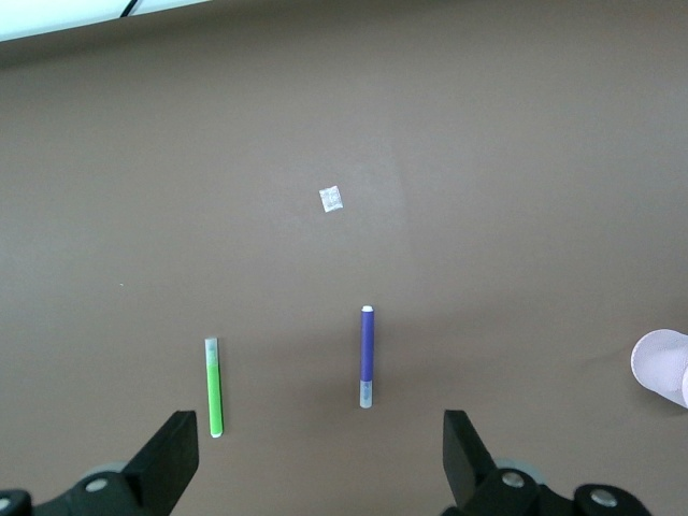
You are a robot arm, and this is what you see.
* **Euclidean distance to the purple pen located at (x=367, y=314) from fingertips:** 15 inches.
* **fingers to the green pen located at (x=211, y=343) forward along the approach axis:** 15 inches.
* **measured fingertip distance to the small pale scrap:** 16 inches.
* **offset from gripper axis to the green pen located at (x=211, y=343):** Left by 7 inches, down by 3 inches.
